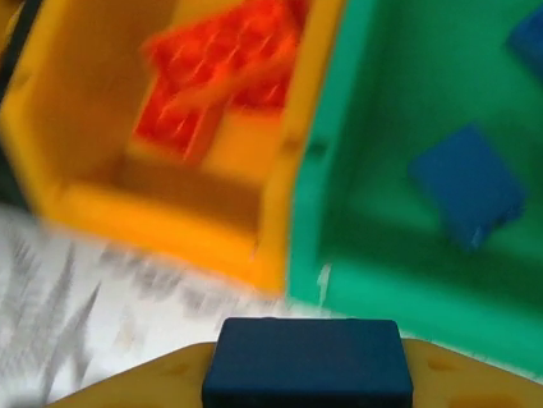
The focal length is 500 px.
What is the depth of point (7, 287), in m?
0.268
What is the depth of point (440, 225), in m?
0.230
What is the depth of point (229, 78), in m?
0.218
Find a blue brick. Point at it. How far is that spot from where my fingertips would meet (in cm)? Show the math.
Where the fingertips would meet: pixel (305, 367), depth ~ 9.3 cm
Blue brick: pixel (308, 398), depth ~ 6.7 cm
Ahead = object depth - fingertip depth = 6.7 - 9.3 = -2.6 cm
Right of the fingertips ~ 0.0 cm
Down from the fingertips ~ -0.6 cm
Distance = sqrt(ahead**2 + right**2 + down**2) = sqrt((-2.6)**2 + 0.0**2 + (-0.6)**2) = 2.7 cm
